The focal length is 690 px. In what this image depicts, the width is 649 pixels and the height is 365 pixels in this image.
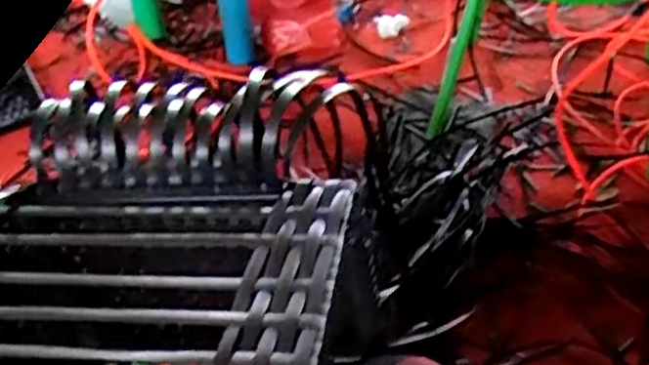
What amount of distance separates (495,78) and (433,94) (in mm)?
125

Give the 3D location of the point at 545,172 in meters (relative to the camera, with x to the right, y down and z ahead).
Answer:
(0.367, -0.017, 1.152)

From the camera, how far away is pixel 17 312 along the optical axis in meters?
0.420

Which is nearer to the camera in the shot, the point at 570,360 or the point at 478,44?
the point at 570,360

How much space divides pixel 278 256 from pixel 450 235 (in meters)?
0.621

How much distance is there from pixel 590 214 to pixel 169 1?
3.489 ft

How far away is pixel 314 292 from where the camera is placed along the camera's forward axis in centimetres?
38.9

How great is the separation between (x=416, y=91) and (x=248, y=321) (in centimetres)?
101.1

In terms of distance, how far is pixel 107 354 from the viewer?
0.380 meters

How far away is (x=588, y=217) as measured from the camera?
102.7 cm

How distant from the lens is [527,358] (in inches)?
33.88

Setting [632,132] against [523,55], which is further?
[523,55]

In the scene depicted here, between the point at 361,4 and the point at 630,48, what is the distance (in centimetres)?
57.1

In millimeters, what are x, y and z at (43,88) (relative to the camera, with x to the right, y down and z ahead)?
(-580, -195, 1434)

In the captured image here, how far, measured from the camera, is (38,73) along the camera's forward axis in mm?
1483

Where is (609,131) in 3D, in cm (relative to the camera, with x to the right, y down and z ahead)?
(48.8, -8.8, 119.0)

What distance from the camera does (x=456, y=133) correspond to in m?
1.212

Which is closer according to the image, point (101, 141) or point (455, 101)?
point (101, 141)

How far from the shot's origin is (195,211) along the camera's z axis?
1.531 feet

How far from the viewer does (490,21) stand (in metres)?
1.496

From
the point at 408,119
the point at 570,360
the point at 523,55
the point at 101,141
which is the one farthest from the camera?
the point at 523,55

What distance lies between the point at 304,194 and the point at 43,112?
0.217 metres

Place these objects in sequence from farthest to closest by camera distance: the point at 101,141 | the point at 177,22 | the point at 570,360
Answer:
the point at 177,22
the point at 570,360
the point at 101,141
